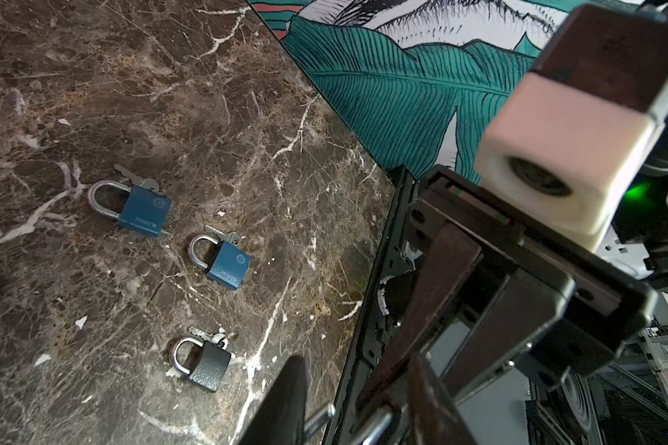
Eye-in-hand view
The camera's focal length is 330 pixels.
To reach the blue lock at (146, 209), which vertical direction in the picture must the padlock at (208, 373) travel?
up
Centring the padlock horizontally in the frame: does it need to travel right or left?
right
